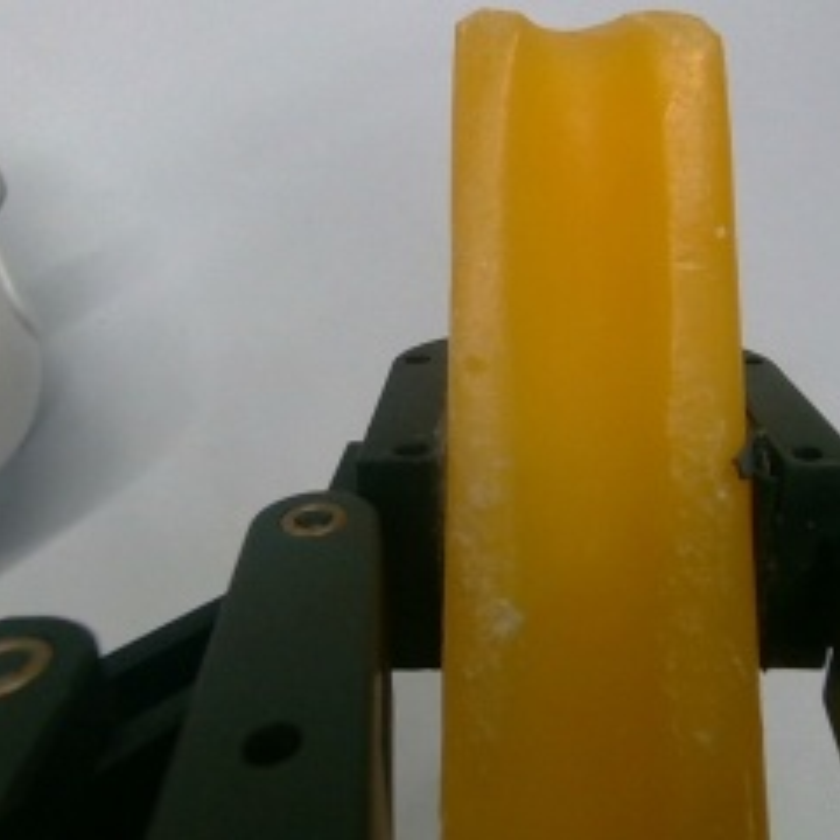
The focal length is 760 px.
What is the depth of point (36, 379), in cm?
18.4
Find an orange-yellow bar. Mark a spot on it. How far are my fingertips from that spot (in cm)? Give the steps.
Where the fingertips would meet: at (596, 433), depth ~ 11.2 cm
Orange-yellow bar: at (603, 687), depth ~ 7.6 cm
Forward = object depth - fingertip depth = 7.6 - 11.2 = -3.6 cm
Right of the fingertips ~ -0.2 cm
Down from the fingertips ~ 2.5 cm
Total distance = sqrt(forward**2 + right**2 + down**2) = sqrt((-3.6)**2 + (-0.2)**2 + 2.5**2) = 4.4 cm
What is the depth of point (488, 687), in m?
0.076
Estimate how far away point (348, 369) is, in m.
0.229
